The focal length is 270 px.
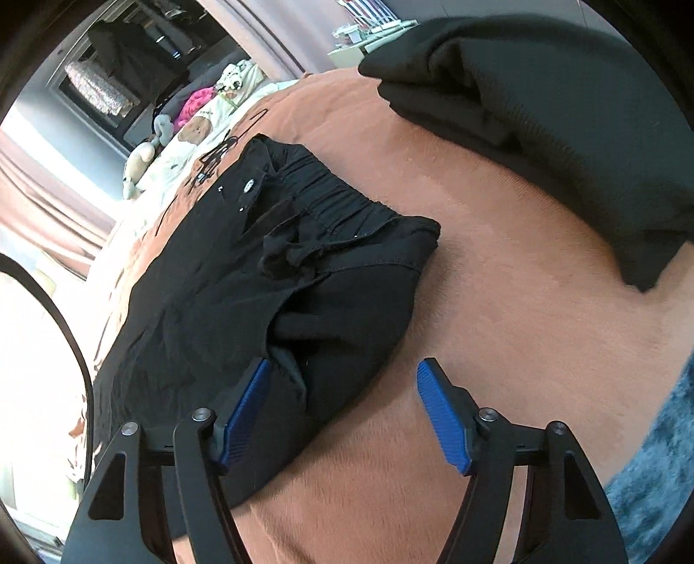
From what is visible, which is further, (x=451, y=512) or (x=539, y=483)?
(x=451, y=512)

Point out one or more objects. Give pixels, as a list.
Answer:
- grey-blue rug (651,468)
- pants (243,269)

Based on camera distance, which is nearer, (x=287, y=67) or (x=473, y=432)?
(x=473, y=432)

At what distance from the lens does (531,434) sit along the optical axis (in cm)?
6.2

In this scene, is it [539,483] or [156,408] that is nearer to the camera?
[539,483]

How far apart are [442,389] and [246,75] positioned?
1.604 meters

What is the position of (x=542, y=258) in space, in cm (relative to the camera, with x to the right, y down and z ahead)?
(13.2, -2.3, 14.3)

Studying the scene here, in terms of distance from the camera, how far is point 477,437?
6.5 centimetres

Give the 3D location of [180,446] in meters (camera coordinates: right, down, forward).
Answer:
(-0.047, 0.044, 0.056)

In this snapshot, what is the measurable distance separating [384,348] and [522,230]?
12.8cm

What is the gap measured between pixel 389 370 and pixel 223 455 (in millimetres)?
120

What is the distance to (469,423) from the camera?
0.225 feet

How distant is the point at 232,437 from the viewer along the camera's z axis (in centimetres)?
6.9

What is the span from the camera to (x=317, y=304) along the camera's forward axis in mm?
169

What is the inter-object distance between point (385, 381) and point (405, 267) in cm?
7.1

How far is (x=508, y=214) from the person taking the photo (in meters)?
0.167

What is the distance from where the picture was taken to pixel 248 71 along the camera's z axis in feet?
3.260

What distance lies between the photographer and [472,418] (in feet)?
0.232
